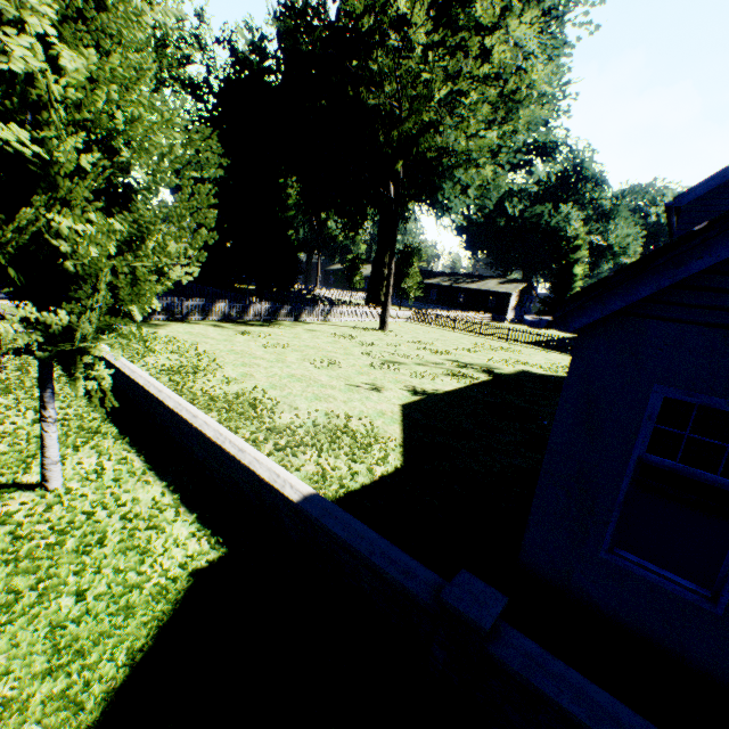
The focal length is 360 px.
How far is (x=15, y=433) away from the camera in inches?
255

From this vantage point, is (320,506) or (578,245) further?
(578,245)

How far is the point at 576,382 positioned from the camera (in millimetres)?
4203

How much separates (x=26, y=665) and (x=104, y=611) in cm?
61

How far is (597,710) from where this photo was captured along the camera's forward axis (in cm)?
254

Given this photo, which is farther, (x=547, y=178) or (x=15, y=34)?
(x=547, y=178)

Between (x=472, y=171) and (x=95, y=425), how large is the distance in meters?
25.4

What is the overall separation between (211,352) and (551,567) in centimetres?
1322

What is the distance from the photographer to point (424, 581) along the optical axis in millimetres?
3449

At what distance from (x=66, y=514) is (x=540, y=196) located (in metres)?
74.3

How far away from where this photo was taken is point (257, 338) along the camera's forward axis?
18.2m

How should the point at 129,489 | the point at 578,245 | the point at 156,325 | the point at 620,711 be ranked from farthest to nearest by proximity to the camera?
1. the point at 578,245
2. the point at 156,325
3. the point at 129,489
4. the point at 620,711

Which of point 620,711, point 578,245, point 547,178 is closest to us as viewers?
point 620,711

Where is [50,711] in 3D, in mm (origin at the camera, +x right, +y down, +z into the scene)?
(-2364, 2613, 2746)

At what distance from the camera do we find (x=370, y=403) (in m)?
10.8

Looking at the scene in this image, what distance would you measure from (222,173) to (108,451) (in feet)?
16.5

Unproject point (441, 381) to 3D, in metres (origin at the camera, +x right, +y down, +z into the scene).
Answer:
(3.09, 0.66, 14.64)

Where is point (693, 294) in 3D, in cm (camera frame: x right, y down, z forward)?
(315, -67, 349)

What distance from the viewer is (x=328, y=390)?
456 inches

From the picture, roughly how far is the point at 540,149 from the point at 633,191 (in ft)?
108

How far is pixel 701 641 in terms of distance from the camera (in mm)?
3676

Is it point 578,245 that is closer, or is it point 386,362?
point 386,362

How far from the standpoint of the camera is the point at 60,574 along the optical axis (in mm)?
3932
